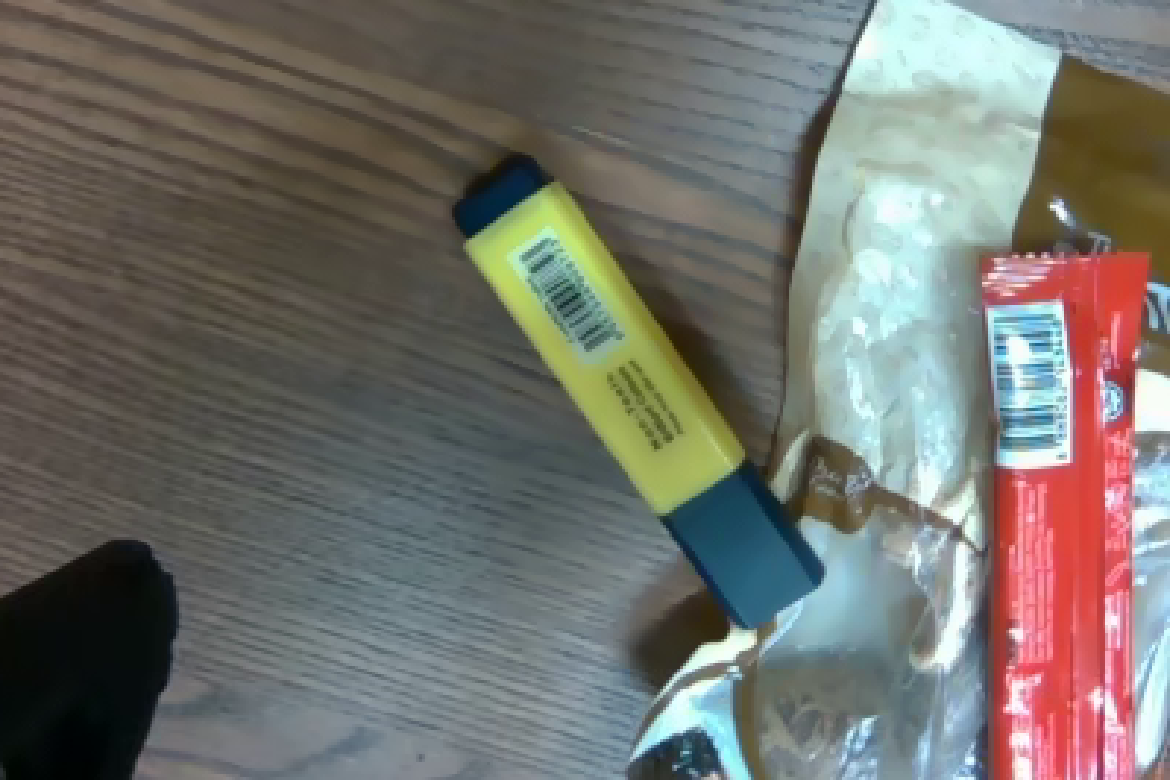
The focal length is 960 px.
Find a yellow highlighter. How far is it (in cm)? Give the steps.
Location: (538, 253)
Opposite edges: (487, 178), (784, 607)
Span in pixels = √((784 - 487)² + (607 - 178)²) = 522 px
Real span ≈ 11.6 cm
Depth = focal length · real span / span in pixels = 960 · 11.6 / 522 = 21.3 cm
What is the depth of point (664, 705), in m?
0.220
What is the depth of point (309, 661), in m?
0.241
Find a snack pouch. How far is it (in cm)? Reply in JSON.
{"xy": [1001, 151], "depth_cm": 20.3}
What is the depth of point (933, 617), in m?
0.203
